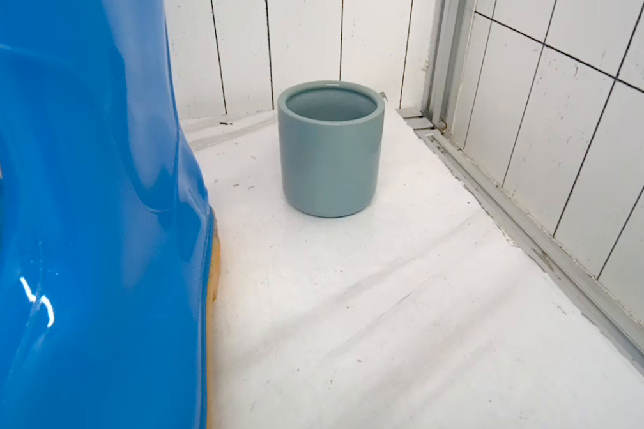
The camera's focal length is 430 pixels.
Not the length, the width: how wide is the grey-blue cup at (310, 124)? Probably around 2.8 inches.
